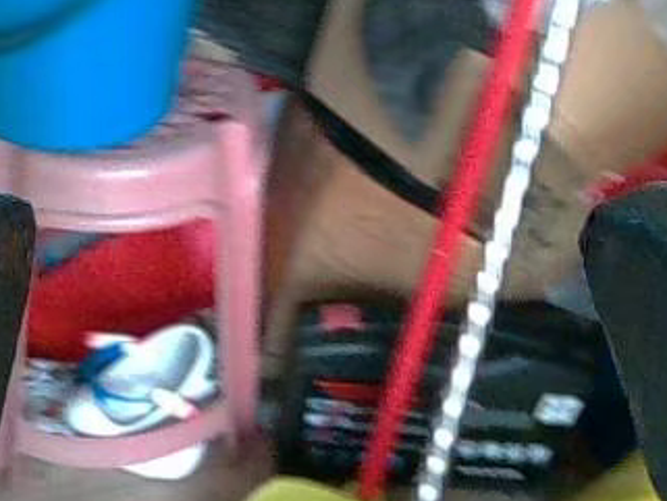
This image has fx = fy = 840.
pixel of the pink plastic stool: (134,208)
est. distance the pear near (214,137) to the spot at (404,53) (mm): Pear not found
